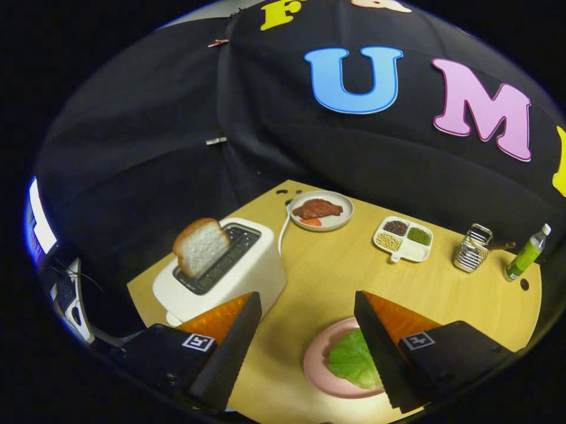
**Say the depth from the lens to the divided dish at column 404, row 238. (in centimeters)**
42.8cm.

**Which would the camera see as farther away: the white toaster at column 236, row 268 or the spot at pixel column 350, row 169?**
The spot at pixel column 350, row 169.

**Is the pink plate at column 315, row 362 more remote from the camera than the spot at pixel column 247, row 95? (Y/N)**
N.

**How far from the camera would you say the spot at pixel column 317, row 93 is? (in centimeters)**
54.9cm.

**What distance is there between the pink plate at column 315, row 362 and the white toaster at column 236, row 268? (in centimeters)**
21.4cm.

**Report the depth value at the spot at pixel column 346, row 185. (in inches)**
27.8in.

